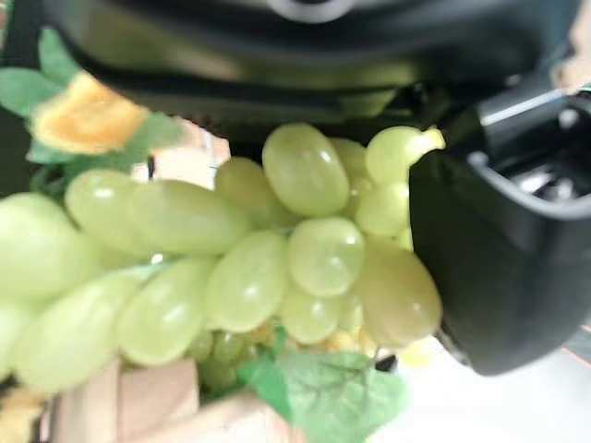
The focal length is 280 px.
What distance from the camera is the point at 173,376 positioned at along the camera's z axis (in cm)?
13.2

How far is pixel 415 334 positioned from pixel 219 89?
7.1 centimetres

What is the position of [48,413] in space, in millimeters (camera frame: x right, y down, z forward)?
(-124, 87, 131)

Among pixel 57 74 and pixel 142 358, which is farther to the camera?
pixel 57 74

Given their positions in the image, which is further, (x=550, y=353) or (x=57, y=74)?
(x=57, y=74)

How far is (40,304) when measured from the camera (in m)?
0.072

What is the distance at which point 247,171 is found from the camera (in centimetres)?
8.3

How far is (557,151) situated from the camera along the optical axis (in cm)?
5.0

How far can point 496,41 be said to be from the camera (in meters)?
0.043

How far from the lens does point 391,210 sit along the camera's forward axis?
81 millimetres

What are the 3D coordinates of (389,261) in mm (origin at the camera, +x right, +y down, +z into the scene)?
(21, 8, 72)

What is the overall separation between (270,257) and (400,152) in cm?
4.7

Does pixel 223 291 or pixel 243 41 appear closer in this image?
pixel 243 41

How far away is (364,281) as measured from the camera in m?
0.074

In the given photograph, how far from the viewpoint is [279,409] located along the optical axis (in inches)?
5.23

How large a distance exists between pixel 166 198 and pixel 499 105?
76mm

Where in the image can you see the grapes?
[277,257]

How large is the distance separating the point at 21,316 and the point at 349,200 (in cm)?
9.4
